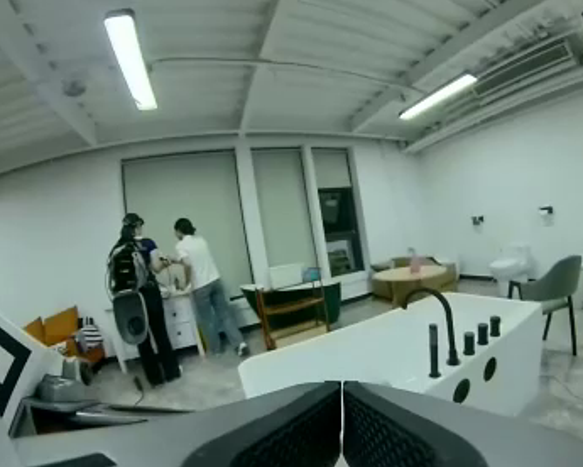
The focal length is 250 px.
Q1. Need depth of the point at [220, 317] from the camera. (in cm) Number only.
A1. 268.3

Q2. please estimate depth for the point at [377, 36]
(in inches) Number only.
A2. 78.0

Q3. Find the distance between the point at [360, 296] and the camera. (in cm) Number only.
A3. 386.2

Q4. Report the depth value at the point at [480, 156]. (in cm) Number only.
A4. 313.7

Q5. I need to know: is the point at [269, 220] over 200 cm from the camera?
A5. Yep.

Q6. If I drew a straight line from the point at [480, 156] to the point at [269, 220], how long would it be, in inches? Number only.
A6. 131.0

